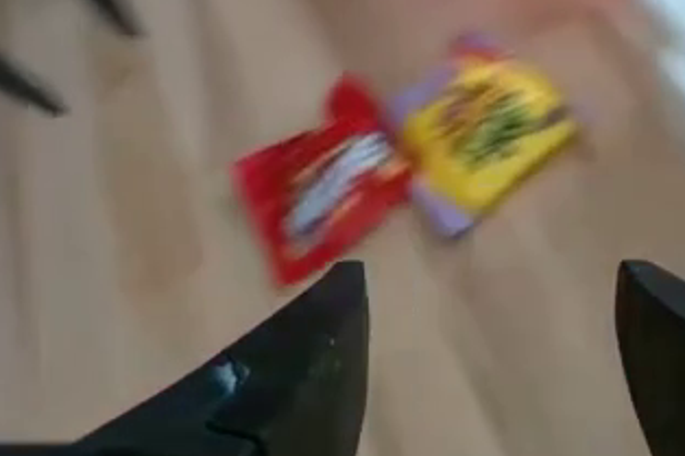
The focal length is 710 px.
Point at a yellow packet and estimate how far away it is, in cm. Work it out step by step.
Location: (483, 116)
Endpoints: (418, 173), (536, 72)
Apparent span = √((536 − 418)² + (173 − 72)²) = 155 px
Actual span ≈ 6.8 cm
Depth = focal length × actual span / apparent span = 710 × 6.8 / 155 = 31.1 cm
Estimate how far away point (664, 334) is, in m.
0.089
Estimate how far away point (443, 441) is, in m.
0.255
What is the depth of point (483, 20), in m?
0.356
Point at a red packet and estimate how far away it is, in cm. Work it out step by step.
Location: (323, 182)
Endpoints: (260, 230), (387, 131)
Apparent span = √((387 − 260)² + (230 − 131)²) = 161 px
Actual span ≈ 7.3 cm
Depth = focal length × actual span / apparent span = 710 × 7.3 / 161 = 32.2 cm
